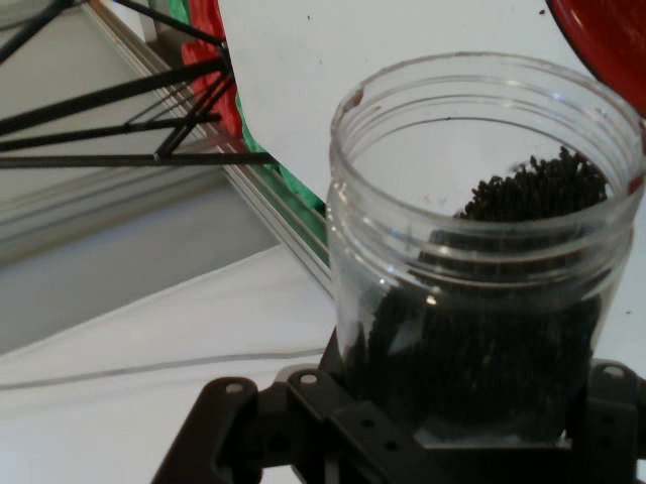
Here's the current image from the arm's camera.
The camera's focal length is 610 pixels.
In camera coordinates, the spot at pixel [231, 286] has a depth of 0.870 m.
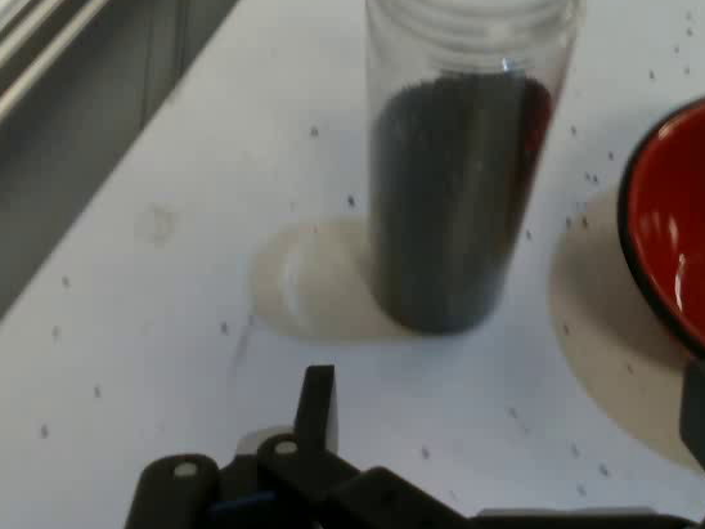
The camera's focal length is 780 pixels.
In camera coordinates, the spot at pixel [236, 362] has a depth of 0.350 m.
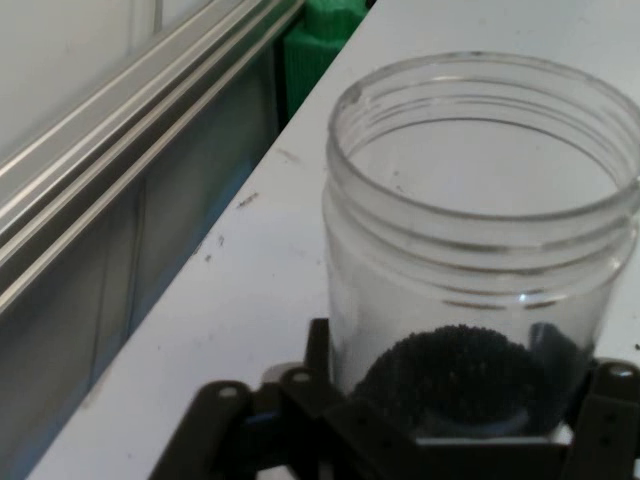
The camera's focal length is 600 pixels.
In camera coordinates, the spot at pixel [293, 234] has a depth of 0.364 m.
